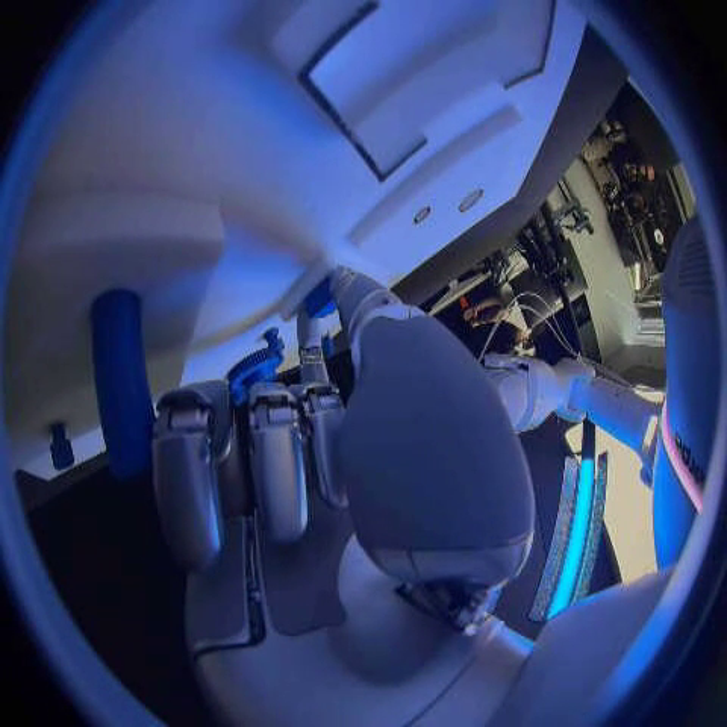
**Question:** Give me the depth of the spot at (238, 385).
A) 182 mm
B) 104 mm
C) 59 mm
**Answer:** A

**Question:** Give me the depth of the spot at (343, 158).
A) 61 mm
B) 21 mm
C) 104 mm
D) 36 mm
**Answer:** A

**Question:** Give me the depth of the spot at (408, 200).
A) 159 mm
B) 93 mm
**Answer:** B

**Question:** Give me the depth of the spot at (343, 253).
A) 56 mm
B) 121 mm
**Answer:** B

